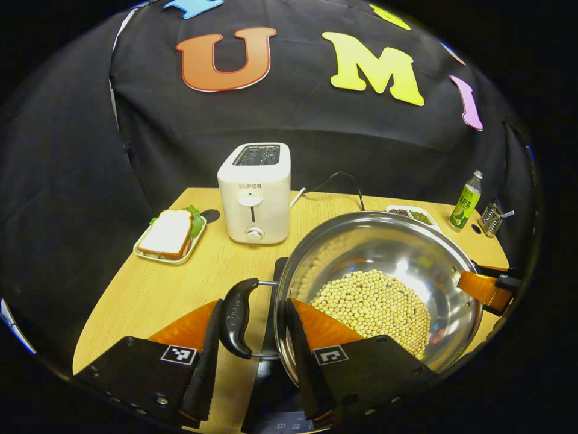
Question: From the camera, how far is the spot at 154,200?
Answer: 0.585 metres.

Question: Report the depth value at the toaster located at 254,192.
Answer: 0.272 metres.

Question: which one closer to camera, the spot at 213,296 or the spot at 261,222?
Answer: The spot at 213,296.

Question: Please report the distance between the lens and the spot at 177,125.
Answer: 0.450 metres.

